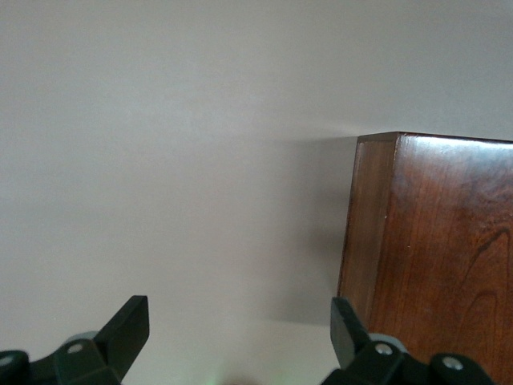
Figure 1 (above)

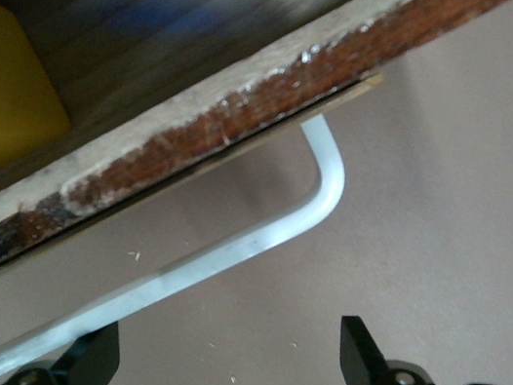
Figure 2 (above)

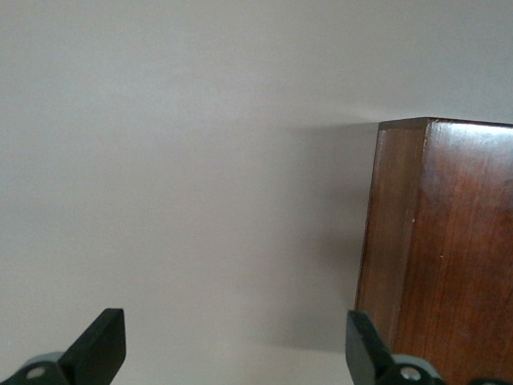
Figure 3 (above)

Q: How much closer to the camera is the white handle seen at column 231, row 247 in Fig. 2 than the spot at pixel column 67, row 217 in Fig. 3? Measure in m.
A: 0.543
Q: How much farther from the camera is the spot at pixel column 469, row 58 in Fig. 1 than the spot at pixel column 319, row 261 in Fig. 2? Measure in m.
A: 0.301
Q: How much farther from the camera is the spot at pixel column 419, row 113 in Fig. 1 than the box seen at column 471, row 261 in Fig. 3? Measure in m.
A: 0.177
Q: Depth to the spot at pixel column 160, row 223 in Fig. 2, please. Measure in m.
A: 0.278
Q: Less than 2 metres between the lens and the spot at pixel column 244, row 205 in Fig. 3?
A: Yep.
